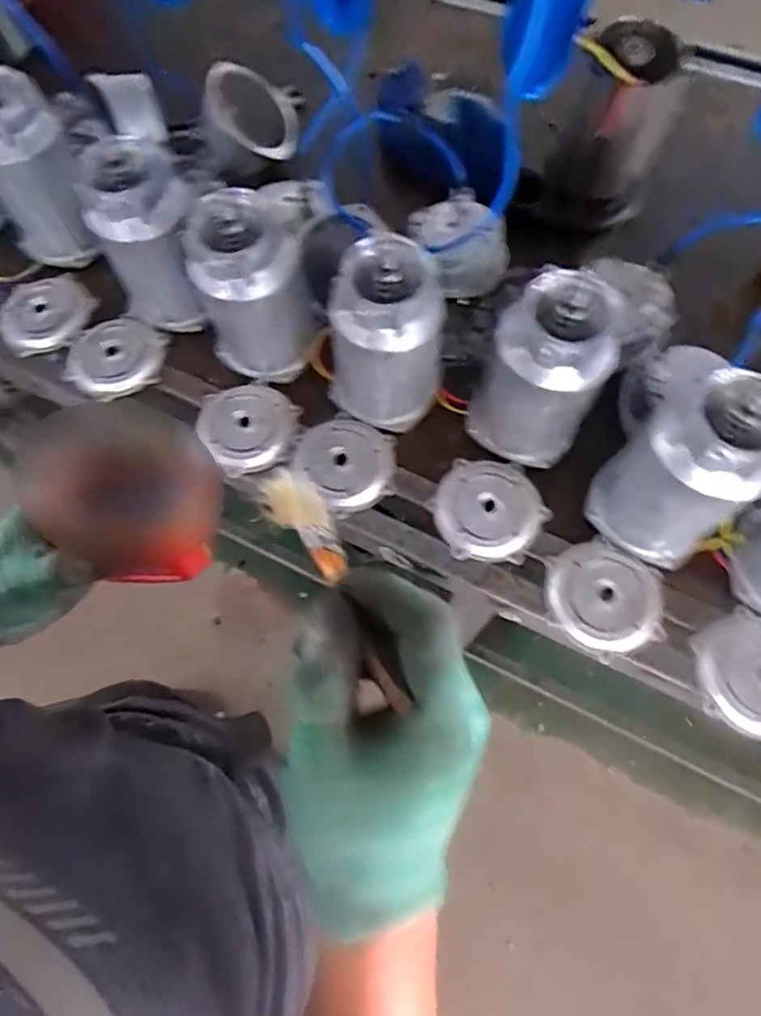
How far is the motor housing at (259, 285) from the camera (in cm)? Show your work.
Edges: (226, 187), (280, 383)
Physical size ≈ 25.2 cm
Size in the image = √((280 - 226)² + (383 - 187)²) = 203 px
Focal length ≈ 580 px
Depth = focal length · physical size / size in the image = 580 · 25.2 / 203 = 72.0 cm
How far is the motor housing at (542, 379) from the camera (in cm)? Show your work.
Edges: (597, 279), (494, 455)
Physical size ≈ 22.5 cm
Size in the image = √((597 - 494)² + (455 - 279)²) = 204 px
Depth = focal length · physical size / size in the image = 580 · 22.5 / 204 = 64.0 cm
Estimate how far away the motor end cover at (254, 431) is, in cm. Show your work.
Edges: (195, 429), (299, 429)
Physical size ≈ 13.6 cm
Size in the image = 299 - 195 = 104 px
Depth = focal length · physical size / size in the image = 580 · 13.6 / 104 = 75.8 cm
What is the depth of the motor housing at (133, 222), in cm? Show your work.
Edges: (132, 138), (152, 326)
Physical size ≈ 24.2 cm
Size in the image = √((152 - 132)² + (326 - 138)²) = 189 px
Depth = focal length · physical size / size in the image = 580 · 24.2 / 189 = 74.3 cm
